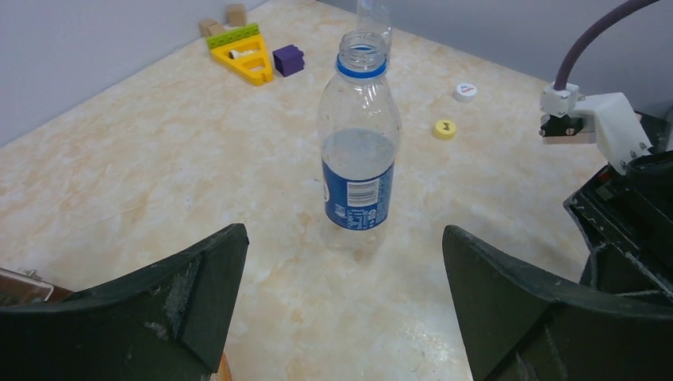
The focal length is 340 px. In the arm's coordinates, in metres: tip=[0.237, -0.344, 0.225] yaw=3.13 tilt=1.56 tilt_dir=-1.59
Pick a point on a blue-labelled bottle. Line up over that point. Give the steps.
Blue-labelled bottle: pixel (358, 115)
Where the gripper would land: (349, 357)
Offset right in the image ~ 0.010 m
Offset up in the image ~ 0.102 m
Image right, in the arm's axes = (cos(yaw), sin(yaw)) = (cos(3.13), sin(3.13)) = (-1.000, 0.012)
Image up, in the arm's axes = (-sin(yaw), cos(yaw)) = (-0.012, -1.000)
Move = offset right * image right + offset up * image up = 0.010 * (-1.000, 0.012) + 0.102 * (-0.012, -1.000) = (-0.011, -0.102) m
New position = tip + move = (0.237, -0.344) + (-0.011, -0.102) = (0.226, -0.446) m
Distance to move = sqrt((-0.011)**2 + (-0.102)**2) = 0.103 m
Lined up already (within 0.02 m)? 0.103 >= 0.02, so no
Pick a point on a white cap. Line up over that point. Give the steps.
White cap: pixel (466, 90)
Where the gripper would land: (349, 357)
Offset right in the image ~ 0.183 m
Offset up in the image ~ 0.366 m
Image right, in the arm's axes = (cos(yaw), sin(yaw)) = (cos(3.13), sin(3.13)) = (-1.000, 0.012)
Image up, in the arm's axes = (-sin(yaw), cos(yaw)) = (-0.012, -1.000)
Move = offset right * image right + offset up * image up = 0.183 * (-1.000, 0.012) + 0.366 * (-0.012, -1.000) = (-0.187, -0.364) m
New position = tip + move = (0.237, -0.344) + (-0.187, -0.364) = (0.050, -0.708) m
Distance to move = sqrt((-0.187)**2 + (-0.364)**2) = 0.409 m
Lined up already (within 0.02 m)? 0.409 >= 0.02, so no
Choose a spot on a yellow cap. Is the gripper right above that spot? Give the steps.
Yellow cap: pixel (444, 128)
Where the gripper would land: (349, 357)
Offset right in the image ~ 0.136 m
Offset up in the image ~ 0.287 m
Image right, in the arm's axes = (cos(yaw), sin(yaw)) = (cos(3.13), sin(3.13)) = (-1.000, 0.012)
Image up, in the arm's axes = (-sin(yaw), cos(yaw)) = (-0.012, -1.000)
Move = offset right * image right + offset up * image up = 0.136 * (-1.000, 0.012) + 0.287 * (-0.012, -1.000) = (-0.139, -0.285) m
New position = tip + move = (0.237, -0.344) + (-0.139, -0.285) = (0.098, -0.629) m
Distance to move = sqrt((-0.139)**2 + (-0.285)**2) = 0.317 m
Lined up (within 0.02 m)? 0.317 >= 0.02, so no
